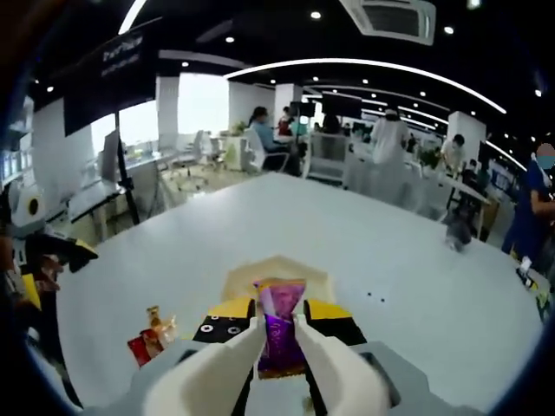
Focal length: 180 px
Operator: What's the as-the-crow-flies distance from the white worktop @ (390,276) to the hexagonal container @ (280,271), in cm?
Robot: Just about 26.7 cm.
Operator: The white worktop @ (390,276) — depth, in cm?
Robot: 36.8 cm or so.
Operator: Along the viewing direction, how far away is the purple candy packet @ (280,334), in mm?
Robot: It's about 95 mm away.
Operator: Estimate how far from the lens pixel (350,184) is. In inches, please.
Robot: Somewhere near 75.4 in.
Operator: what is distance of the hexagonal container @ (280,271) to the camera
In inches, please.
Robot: It's roughly 14.6 in from the lens.
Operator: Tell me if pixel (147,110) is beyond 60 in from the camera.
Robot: yes
